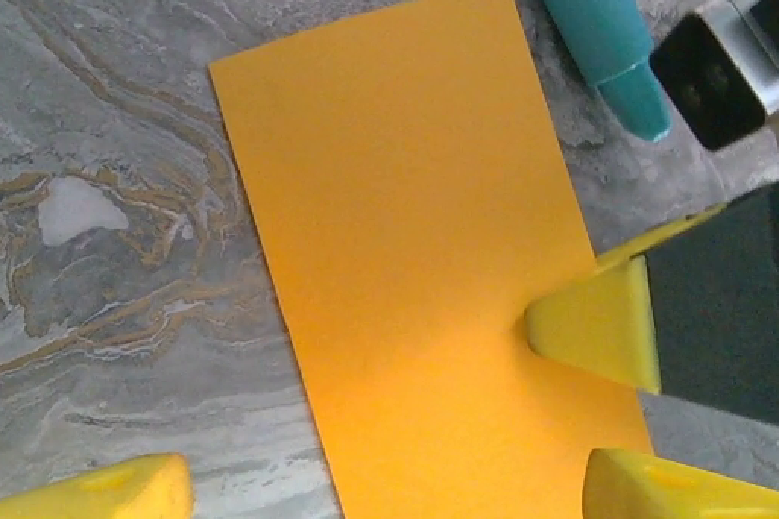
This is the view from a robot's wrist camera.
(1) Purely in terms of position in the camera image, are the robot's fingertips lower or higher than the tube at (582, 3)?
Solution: Lower
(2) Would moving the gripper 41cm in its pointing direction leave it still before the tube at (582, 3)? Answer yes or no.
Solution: No
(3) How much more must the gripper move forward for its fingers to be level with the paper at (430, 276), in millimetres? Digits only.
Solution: 94
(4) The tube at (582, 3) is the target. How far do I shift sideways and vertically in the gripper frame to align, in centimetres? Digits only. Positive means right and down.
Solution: [+8.4, -6.2]
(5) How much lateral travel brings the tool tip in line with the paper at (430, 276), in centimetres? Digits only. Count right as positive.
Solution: +1.4
